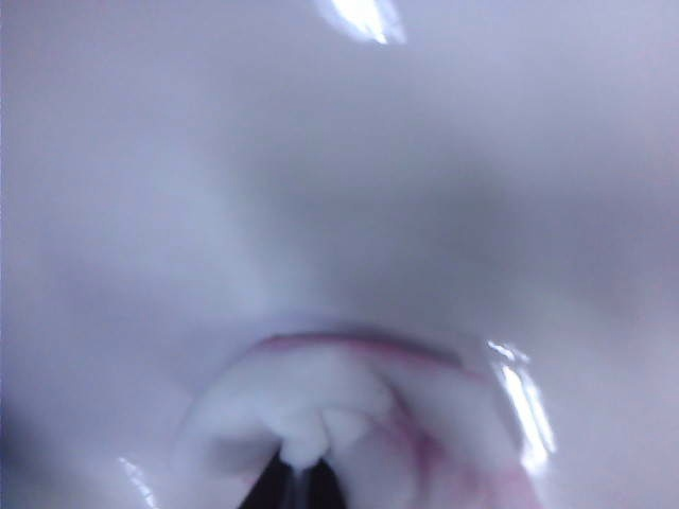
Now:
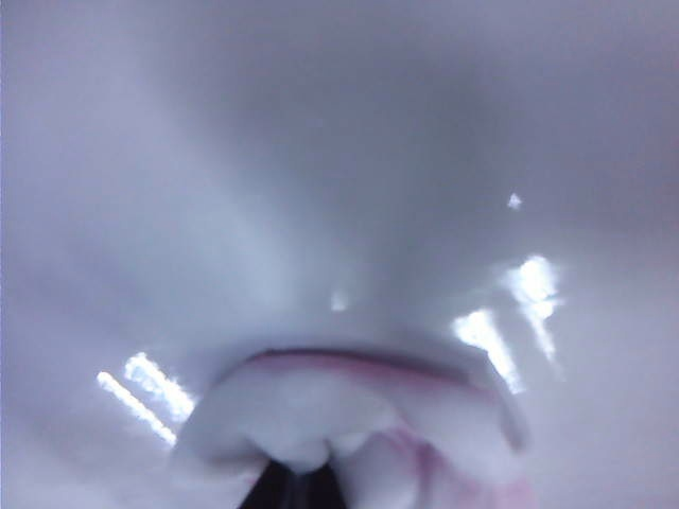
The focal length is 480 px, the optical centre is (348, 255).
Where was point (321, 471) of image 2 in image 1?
on the gripper
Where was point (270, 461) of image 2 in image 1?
on the gripper
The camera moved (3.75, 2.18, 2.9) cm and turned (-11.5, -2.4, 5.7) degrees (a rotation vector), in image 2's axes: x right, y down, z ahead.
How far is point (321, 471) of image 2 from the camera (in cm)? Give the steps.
Same point in image 1: it moves with the camera, so can't triangulate
Estimated depth ≈ 8.4 cm
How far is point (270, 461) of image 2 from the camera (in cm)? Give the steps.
Same point in image 1: it moves with the camera, so can't triangulate
Estimated depth ≈ 8.7 cm
